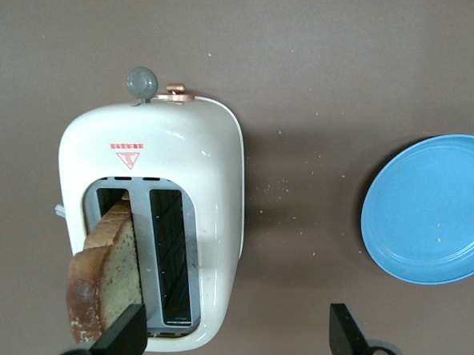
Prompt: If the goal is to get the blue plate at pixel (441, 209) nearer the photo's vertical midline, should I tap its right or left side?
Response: right

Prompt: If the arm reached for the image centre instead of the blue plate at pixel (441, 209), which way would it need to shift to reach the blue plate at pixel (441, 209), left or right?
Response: right

